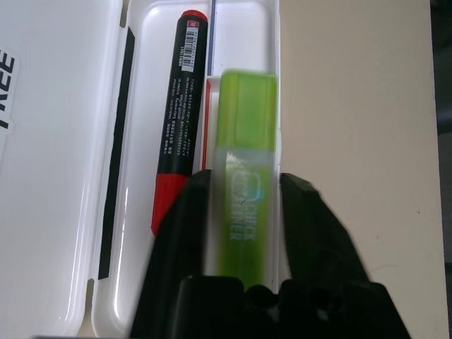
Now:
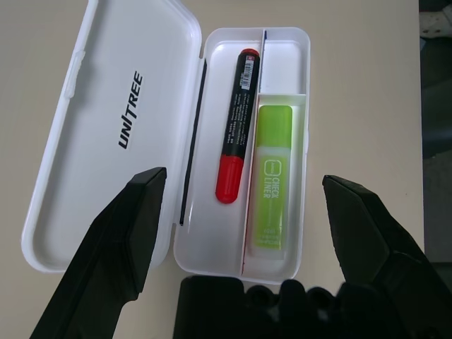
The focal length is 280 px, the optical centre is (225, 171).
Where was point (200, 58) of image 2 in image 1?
[122, 26]
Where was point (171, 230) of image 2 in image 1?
[86, 291]
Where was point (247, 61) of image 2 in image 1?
[189, 29]
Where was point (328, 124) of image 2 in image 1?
[310, 117]
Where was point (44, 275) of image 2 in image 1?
out of view
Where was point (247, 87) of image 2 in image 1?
[190, 69]
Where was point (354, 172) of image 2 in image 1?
[351, 187]
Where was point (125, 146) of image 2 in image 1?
out of view
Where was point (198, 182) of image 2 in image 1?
[126, 213]
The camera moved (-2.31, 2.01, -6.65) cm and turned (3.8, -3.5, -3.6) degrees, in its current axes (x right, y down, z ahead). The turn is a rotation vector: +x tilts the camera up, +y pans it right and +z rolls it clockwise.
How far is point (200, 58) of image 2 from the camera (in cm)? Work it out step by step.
In image 1: (122, 26)
Lens distortion: small
Corrected for the turn = (122, 26) rotated by (-3.8, 3.5, 3.6) degrees = (152, 46)
Parallax in x = 152 - 200 = -48 px
Pixels from centre = 152 - 225 = -73 px
Depth = (focal length × move right - pixels from centre × move ahead) / parallax = (280 × (-2.31) - (-73) × (-6.65)) / (-48) = (-646.8 - 485.45) / (-48) = -1132.25 / (-48) = 23.6 cm
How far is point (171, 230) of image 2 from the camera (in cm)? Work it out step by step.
In image 1: (86, 291)
Lens distortion: small
Corrected for the turn = (86, 291) rotated by (-3.8, 3.5, 3.6) degrees = (95, 301)
Parallax in x = 95 - 171 = -76 px
Pixels from centre = 95 - 225 = -130 px
Depth = (focal length × move right - pixels from centre × move ahead) / parallax = (280 × (-2.31) - (-130) × (-6.65)) / (-76) = (-646.8 - 864.5) / (-76) = -1511.3 / (-76) = 19.9 cm
